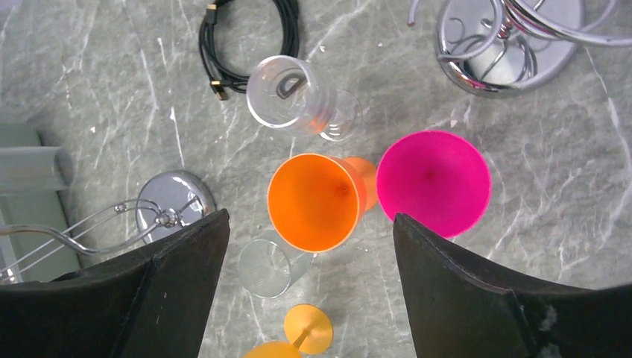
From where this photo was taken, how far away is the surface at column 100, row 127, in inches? 22.2
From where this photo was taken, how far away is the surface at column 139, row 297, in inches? 3.0
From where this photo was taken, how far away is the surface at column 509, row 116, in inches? 14.6
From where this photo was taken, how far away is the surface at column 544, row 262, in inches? 14.6
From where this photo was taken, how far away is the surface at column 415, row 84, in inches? 15.7
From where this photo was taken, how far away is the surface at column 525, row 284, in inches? 2.7
